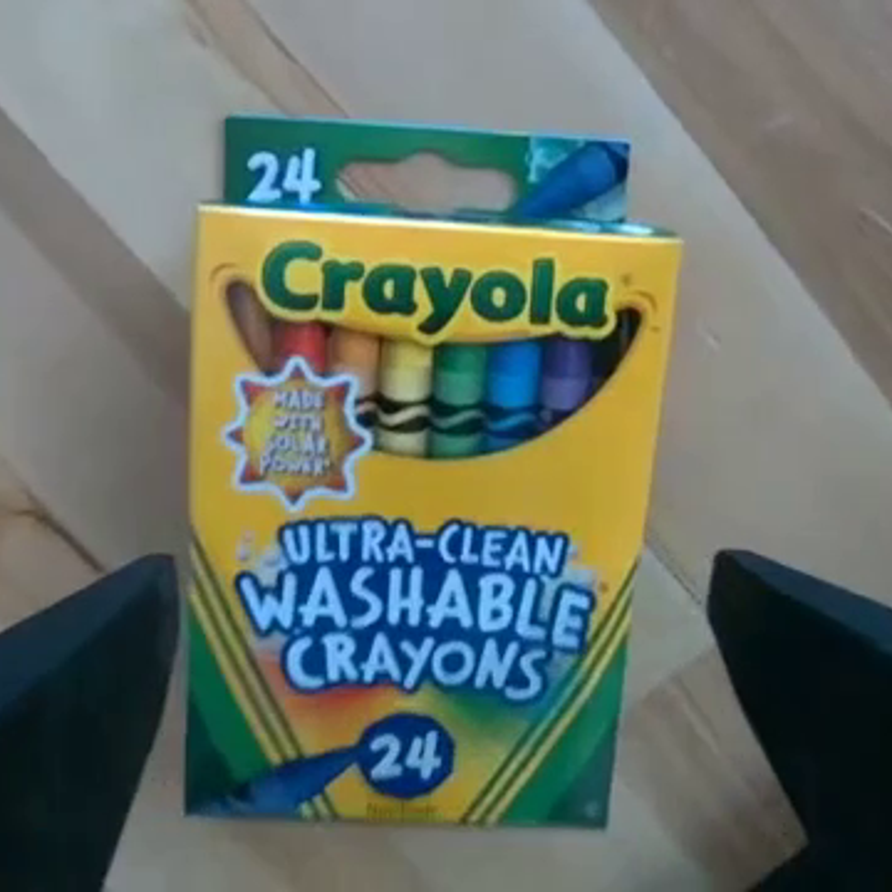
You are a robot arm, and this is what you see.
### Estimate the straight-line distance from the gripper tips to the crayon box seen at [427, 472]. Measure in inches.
About 0.7 inches

